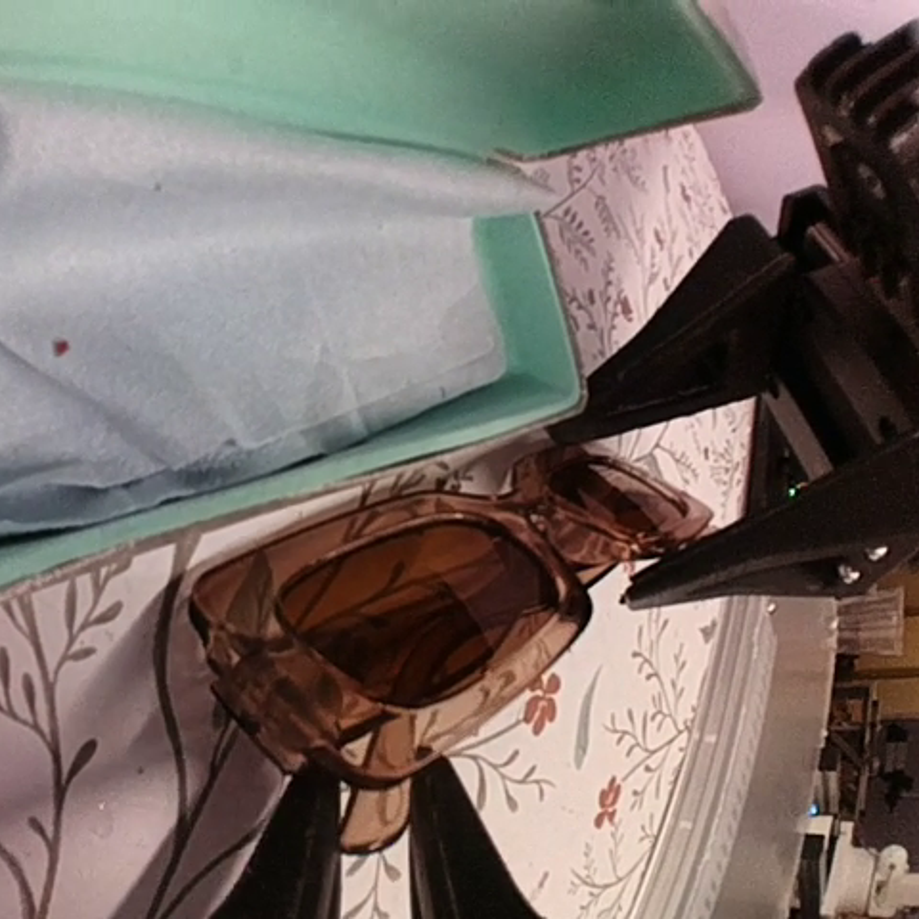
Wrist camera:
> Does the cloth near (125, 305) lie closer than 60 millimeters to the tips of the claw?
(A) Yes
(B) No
(B)
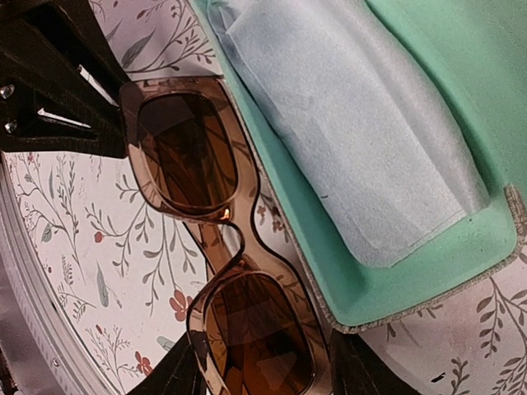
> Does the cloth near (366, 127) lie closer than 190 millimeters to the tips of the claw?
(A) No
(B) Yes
(B)
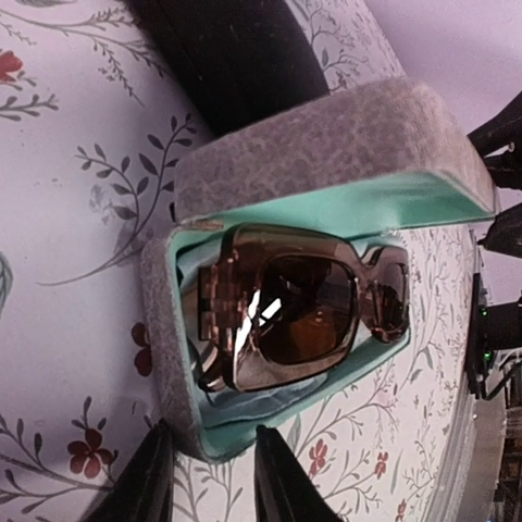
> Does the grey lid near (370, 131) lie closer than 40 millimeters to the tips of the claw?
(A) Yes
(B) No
(B)
